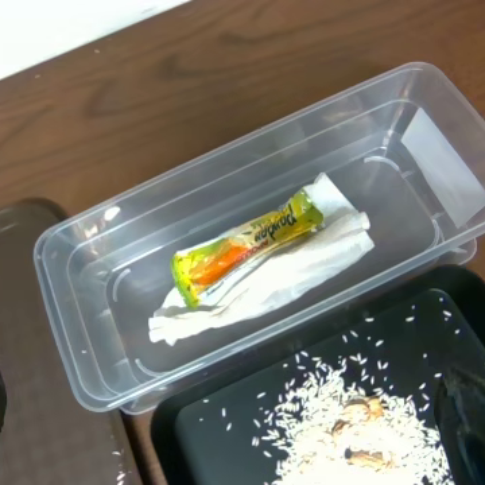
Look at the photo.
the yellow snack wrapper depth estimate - 14in
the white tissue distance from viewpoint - 14in
